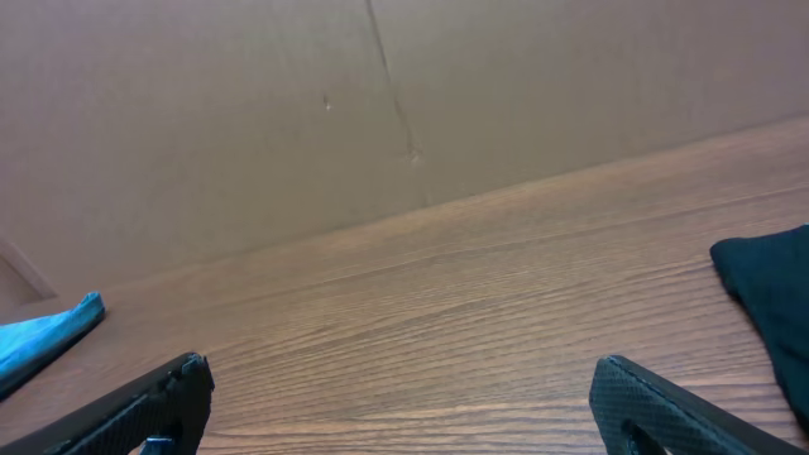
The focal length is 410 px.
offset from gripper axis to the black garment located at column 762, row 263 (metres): right: 0.26 and down: 0.08
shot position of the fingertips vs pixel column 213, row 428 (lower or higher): higher
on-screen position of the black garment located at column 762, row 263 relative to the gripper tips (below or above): above
